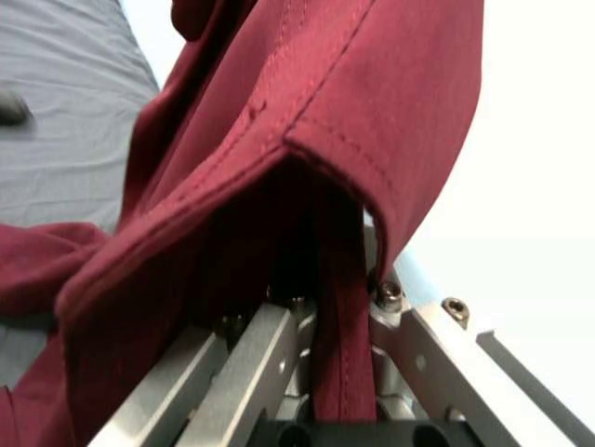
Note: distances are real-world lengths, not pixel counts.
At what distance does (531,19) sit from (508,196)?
204 mm

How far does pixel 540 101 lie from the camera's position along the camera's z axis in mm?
455

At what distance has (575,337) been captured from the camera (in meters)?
0.44

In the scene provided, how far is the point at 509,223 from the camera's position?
0.49 m

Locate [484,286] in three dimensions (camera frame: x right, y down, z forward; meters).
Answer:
(0.323, 0.080, 0.508)

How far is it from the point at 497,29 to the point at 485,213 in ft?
0.74

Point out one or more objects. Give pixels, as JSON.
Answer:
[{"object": "shirt", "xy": [279, 140]}, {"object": "cushion", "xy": [56, 112]}]

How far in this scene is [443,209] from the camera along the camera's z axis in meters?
0.56

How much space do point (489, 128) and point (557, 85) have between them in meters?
0.09

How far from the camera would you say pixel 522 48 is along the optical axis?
46.7 centimetres

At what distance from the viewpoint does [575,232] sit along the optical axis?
17.35 inches

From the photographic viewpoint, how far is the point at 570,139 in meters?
0.44

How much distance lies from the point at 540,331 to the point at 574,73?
0.29 m

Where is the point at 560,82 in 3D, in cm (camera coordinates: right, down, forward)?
(38.9, -15.4, 43.9)

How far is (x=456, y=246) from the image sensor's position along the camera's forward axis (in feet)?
1.76
